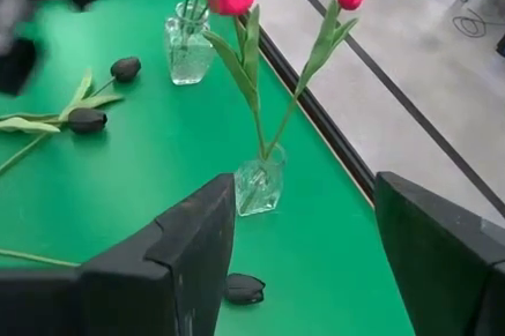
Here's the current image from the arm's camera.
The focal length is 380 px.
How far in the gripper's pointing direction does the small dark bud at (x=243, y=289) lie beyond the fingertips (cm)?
about 23.7 centimeters
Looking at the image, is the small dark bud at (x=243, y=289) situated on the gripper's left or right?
left
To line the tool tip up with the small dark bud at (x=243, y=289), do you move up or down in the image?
down
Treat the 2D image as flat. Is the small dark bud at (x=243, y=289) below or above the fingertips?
below
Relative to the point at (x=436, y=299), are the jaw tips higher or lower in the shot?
higher
